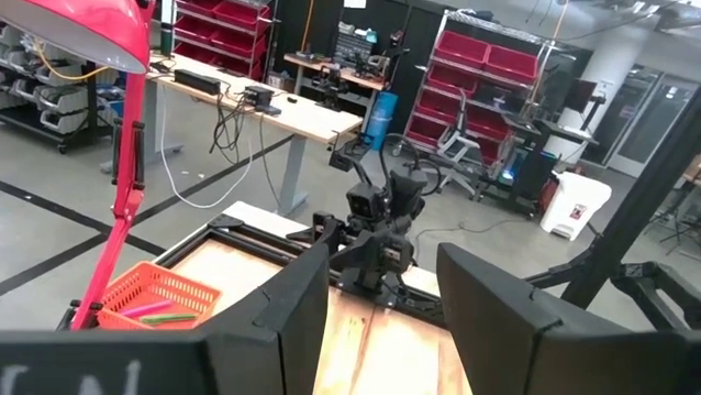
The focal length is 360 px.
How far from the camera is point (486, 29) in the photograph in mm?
4515

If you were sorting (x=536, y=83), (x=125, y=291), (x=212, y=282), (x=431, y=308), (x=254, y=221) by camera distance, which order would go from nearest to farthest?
(x=125, y=291)
(x=212, y=282)
(x=431, y=308)
(x=254, y=221)
(x=536, y=83)

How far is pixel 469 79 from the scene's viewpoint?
4.54 m

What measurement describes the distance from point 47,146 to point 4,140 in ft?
0.82

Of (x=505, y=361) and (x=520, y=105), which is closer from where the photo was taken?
(x=505, y=361)

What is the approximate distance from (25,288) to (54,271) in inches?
5.23

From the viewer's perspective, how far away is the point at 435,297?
78.2cm

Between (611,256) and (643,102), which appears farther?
(643,102)

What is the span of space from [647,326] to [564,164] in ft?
6.35

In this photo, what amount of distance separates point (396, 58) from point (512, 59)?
1.46 metres

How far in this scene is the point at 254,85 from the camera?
2.40m

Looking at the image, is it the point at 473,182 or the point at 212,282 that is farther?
the point at 473,182

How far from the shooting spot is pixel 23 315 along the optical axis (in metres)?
1.44

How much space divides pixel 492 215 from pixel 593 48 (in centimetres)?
251.8

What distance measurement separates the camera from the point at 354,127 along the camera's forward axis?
7.749 ft

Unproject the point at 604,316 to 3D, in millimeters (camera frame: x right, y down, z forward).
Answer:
(1945, 909, 2668)

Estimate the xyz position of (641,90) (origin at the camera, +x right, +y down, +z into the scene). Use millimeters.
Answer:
(3618, -1325, 4359)

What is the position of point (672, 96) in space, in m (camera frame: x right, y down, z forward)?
(3.964, -1.240, 4.303)

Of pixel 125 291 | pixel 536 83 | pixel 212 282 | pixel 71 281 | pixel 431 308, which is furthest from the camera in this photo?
pixel 536 83

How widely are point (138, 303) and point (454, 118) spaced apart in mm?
4540

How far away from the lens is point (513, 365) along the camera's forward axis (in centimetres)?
6.6

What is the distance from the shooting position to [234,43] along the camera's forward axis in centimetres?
492.4

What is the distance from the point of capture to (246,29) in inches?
186.91
